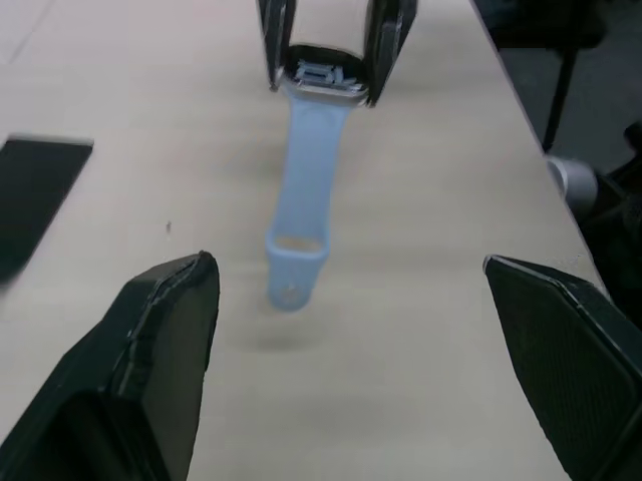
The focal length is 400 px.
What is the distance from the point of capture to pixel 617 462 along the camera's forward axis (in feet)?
0.198

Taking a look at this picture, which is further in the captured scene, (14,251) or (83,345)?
(14,251)

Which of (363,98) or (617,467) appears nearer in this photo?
(617,467)

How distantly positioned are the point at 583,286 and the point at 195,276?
7.6 centimetres

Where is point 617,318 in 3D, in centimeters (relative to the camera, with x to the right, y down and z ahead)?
(5.1, 1.3, 6.5)

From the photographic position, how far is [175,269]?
0.269 ft

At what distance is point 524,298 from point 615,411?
28mm

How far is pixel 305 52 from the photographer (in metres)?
0.169

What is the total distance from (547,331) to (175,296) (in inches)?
2.75

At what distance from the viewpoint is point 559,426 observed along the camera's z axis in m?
0.072

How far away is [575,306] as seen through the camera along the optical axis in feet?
0.224

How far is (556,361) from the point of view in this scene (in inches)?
2.83

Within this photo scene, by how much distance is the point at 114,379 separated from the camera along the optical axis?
55 millimetres

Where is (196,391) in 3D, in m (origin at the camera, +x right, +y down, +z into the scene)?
(-0.024, 0.030, 0.079)

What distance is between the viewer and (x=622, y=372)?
0.189 ft

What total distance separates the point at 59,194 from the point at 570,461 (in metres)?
0.310

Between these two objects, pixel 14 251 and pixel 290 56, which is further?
pixel 14 251
